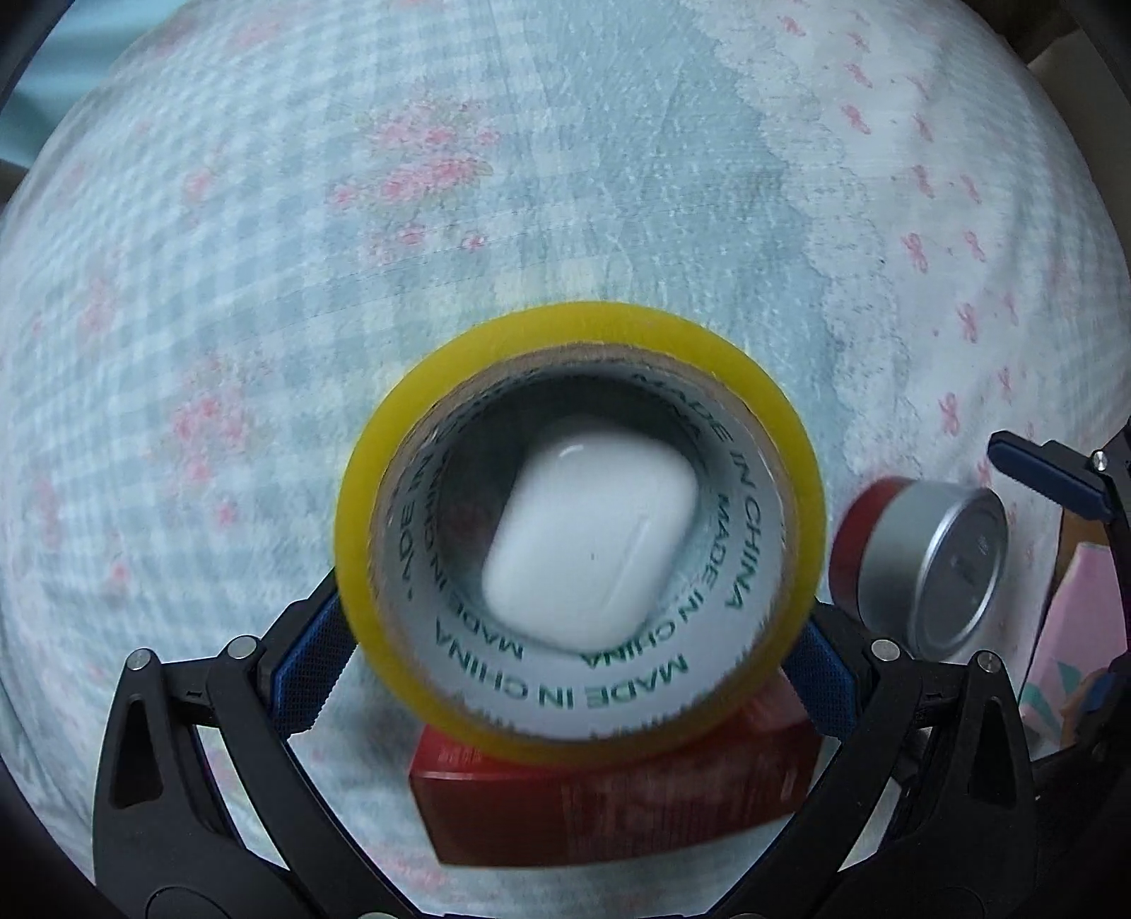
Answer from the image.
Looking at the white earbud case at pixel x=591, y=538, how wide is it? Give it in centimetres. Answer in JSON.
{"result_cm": 3.8}

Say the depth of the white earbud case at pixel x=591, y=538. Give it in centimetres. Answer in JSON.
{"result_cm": 8.8}

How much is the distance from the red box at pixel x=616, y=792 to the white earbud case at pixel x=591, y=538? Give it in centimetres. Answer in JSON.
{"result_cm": 5.7}

